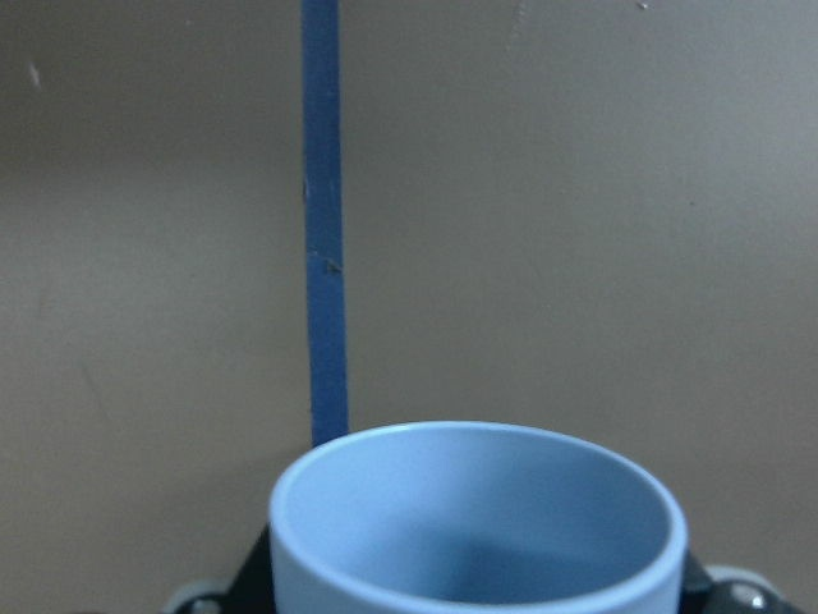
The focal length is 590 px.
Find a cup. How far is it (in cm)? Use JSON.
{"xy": [422, 517], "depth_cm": 14.3}
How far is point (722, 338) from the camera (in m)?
0.176
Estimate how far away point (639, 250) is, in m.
0.173
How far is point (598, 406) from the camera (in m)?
0.172
